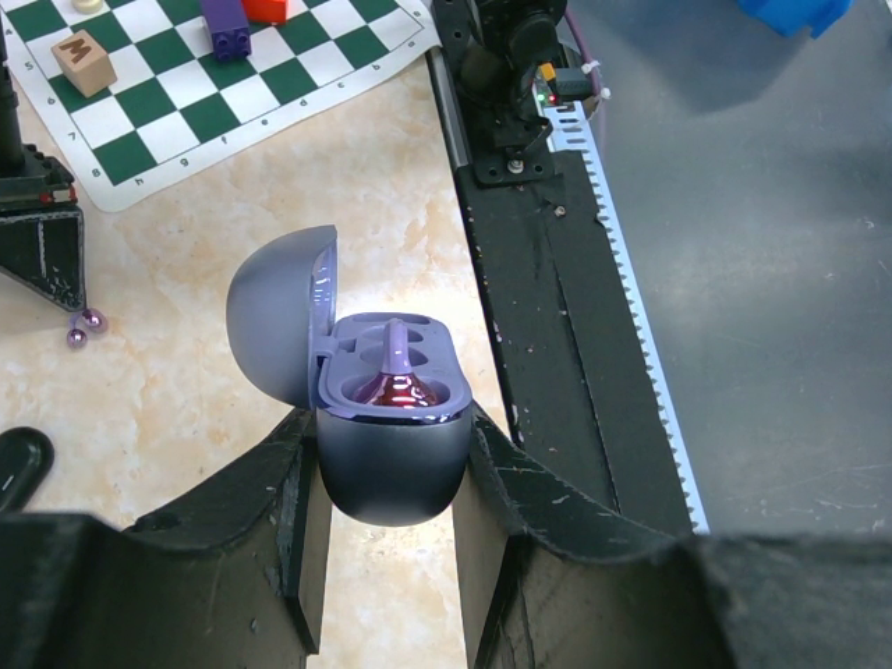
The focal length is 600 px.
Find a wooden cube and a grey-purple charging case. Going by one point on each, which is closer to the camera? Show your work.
Wooden cube: pixel (82, 59), depth ≈ 45.3 cm
Grey-purple charging case: pixel (374, 487), depth ≈ 9.7 cm
Depths: 9.7 < 45.3
Closer to the camera: grey-purple charging case
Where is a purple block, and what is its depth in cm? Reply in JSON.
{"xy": [226, 45], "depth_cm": 48.6}
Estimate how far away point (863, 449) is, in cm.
48.0
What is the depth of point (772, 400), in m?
0.481
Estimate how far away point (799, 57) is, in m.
0.594
